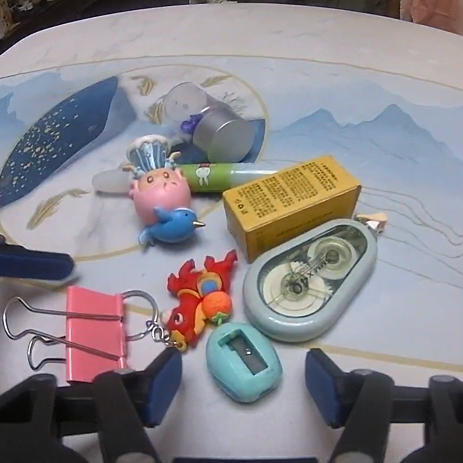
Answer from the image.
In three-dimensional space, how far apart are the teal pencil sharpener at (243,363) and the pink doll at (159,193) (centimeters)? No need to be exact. 10 centimeters
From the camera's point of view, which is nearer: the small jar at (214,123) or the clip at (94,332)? the clip
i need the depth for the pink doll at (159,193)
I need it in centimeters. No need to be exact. 20 centimeters
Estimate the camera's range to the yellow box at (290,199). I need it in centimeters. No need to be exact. 20 centimeters
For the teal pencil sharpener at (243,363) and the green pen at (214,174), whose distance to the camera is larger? the green pen
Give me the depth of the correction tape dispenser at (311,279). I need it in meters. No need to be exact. 0.19 meters
